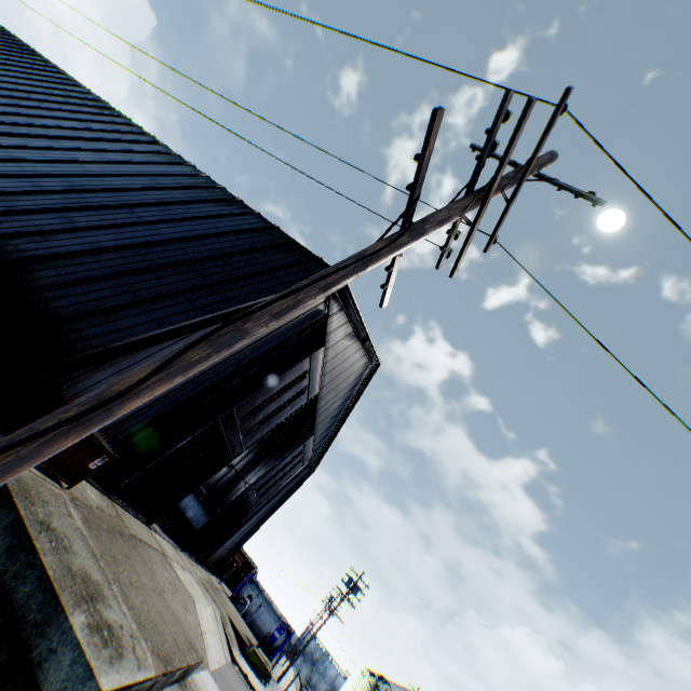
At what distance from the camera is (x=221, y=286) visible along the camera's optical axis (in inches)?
451

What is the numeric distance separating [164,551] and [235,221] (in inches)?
578

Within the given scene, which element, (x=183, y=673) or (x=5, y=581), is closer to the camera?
(x=5, y=581)

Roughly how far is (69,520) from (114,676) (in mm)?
3526

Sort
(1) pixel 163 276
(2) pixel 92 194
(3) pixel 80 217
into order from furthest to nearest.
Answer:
(2) pixel 92 194
(3) pixel 80 217
(1) pixel 163 276

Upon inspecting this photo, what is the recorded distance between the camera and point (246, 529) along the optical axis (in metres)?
28.5

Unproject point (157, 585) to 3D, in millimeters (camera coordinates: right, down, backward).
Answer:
(-5517, 7035, -10117)

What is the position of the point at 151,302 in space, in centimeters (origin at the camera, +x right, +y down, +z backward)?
(-558, -123, -995)

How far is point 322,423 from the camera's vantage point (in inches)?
1020

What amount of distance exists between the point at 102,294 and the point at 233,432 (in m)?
8.61

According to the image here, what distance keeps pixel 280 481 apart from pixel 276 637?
19.6m

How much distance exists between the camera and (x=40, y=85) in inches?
839

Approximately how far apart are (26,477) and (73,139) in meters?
17.6

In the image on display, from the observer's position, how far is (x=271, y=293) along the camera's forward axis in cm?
1196

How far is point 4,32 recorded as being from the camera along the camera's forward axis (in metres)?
28.6

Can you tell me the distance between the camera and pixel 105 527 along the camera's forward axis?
9.20m

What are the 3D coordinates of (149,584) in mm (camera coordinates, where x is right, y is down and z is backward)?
(-5371, 6554, -9469)

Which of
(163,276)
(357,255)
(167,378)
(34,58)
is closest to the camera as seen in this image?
(167,378)

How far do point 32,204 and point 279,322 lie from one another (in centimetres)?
1446

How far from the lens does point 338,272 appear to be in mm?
3041

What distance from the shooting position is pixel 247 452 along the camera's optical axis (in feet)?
108

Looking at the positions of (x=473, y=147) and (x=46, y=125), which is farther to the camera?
(x=46, y=125)
